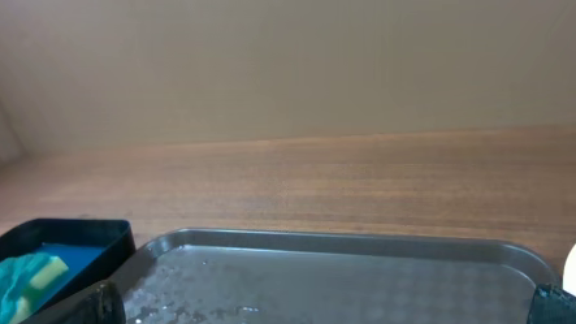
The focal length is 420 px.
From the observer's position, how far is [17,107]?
95.5 cm

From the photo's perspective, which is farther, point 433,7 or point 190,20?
point 190,20

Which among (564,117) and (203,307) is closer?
(203,307)

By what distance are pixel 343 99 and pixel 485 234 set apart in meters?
0.322

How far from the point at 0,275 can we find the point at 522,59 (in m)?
0.648

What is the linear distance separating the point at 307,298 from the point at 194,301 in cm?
10.8

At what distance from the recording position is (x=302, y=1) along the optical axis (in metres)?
0.590

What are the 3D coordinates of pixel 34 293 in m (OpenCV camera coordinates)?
(-0.250, 0.130, 0.446)

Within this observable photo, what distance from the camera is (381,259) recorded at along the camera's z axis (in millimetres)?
383

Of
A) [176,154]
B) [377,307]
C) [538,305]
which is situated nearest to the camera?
[538,305]

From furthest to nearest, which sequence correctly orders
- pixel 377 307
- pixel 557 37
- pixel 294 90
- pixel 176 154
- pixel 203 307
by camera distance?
pixel 176 154 > pixel 294 90 > pixel 557 37 > pixel 203 307 > pixel 377 307

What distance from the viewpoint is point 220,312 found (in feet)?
1.233

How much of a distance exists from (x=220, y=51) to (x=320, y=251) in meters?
0.404

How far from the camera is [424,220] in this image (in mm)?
424

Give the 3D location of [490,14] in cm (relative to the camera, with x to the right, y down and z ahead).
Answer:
(25.5, -18.5, 50.1)

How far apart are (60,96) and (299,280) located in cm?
72.5

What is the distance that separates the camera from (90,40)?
78.1 centimetres

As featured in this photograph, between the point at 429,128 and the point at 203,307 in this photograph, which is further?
the point at 429,128

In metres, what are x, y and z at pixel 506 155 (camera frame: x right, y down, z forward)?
(0.269, -0.008, 0.496)

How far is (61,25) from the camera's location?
31.04 inches

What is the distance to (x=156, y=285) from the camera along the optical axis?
0.434 metres

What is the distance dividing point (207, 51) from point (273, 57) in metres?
0.118

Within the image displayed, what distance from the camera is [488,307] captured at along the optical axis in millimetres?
305
